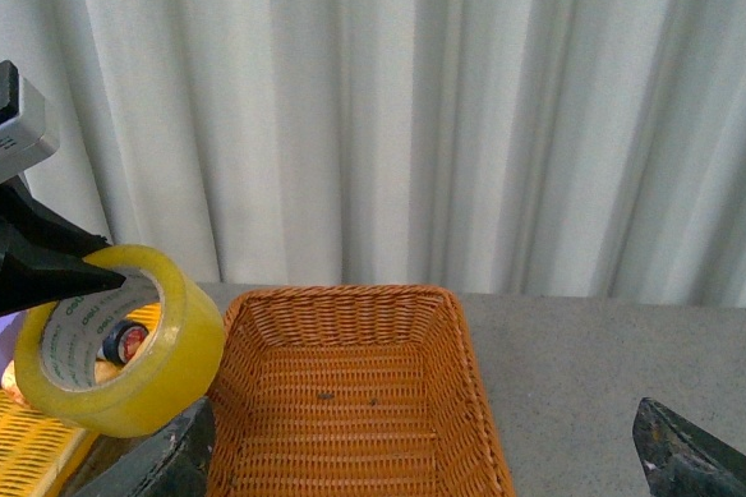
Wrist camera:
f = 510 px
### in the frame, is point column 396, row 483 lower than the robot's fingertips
Yes.

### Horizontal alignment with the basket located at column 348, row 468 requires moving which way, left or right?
I'd say left.

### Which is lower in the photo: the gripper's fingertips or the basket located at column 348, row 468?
The basket located at column 348, row 468 is lower in the photo.

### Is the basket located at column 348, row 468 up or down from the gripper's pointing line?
Shift down.

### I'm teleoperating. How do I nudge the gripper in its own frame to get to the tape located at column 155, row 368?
Move the gripper 13 centimeters left, 10 centimeters down and 14 centimeters forward.

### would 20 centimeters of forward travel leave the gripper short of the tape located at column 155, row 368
No

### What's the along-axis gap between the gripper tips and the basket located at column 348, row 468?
Close to 22 centimeters.

